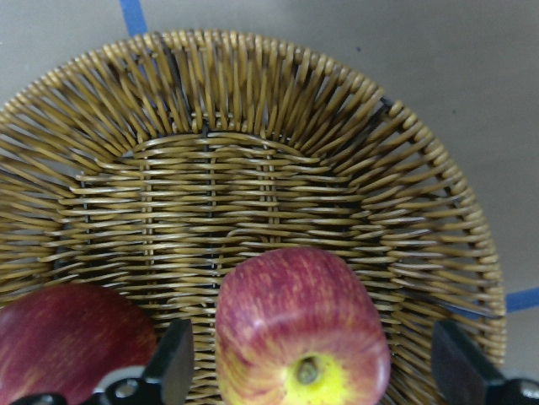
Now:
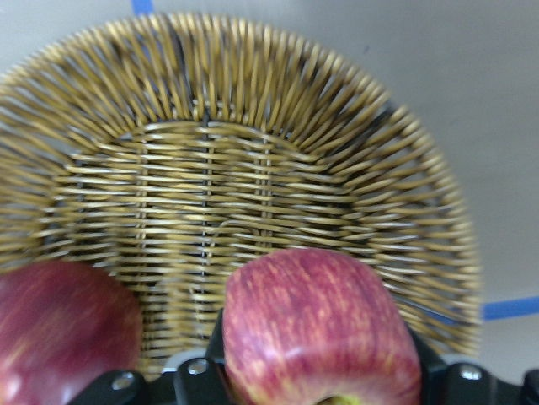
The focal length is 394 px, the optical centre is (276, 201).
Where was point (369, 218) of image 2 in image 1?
[378, 215]
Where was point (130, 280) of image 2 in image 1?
[142, 298]
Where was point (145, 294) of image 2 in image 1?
[157, 312]
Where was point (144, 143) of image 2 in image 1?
[146, 159]
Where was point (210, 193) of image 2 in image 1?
[215, 203]
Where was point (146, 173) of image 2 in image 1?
[149, 189]
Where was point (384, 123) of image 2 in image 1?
[382, 119]
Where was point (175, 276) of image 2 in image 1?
[186, 290]
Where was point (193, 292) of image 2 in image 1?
[205, 305]
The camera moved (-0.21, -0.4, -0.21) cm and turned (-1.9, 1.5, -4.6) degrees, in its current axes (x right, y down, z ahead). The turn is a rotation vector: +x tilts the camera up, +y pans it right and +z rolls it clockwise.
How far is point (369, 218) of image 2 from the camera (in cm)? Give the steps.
Match in image 1: (378, 215)
Lens distortion: small
Without the rotation = (378, 215) rotated by (1.9, -1.5, 4.6) degrees = (366, 210)
Shift in y = 210 − 218 = -8 px, too small to triangulate
Depth ≈ 20.2 cm
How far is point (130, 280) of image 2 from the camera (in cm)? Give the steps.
Match in image 1: (142, 298)
Lens distortion: small
Without the rotation = (142, 298) rotated by (1.9, -1.5, 4.6) degrees = (125, 274)
Shift in y = 274 − 280 = -6 px, too small to triangulate
Depth ≈ 21.4 cm
